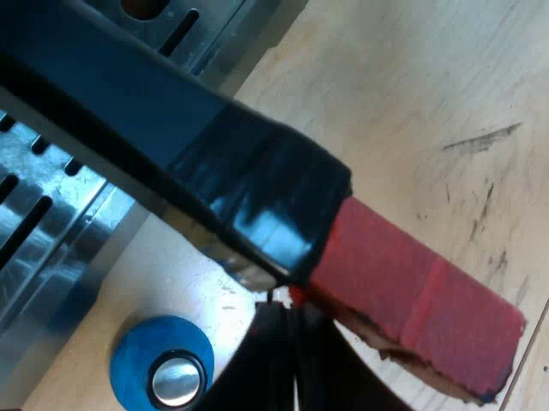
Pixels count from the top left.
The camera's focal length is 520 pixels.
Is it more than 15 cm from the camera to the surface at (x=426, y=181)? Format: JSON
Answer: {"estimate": true}
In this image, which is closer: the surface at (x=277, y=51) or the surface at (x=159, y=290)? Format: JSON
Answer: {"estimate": "surface at (x=159, y=290)"}
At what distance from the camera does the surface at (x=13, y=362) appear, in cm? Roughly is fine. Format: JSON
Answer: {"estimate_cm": 21}
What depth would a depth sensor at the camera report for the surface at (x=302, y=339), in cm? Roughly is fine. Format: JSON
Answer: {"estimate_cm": 10}
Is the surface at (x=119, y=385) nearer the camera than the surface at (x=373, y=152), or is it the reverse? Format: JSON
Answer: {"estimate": "surface at (x=119, y=385)"}
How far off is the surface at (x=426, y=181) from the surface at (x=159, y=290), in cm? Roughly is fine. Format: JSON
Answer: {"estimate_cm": 19}
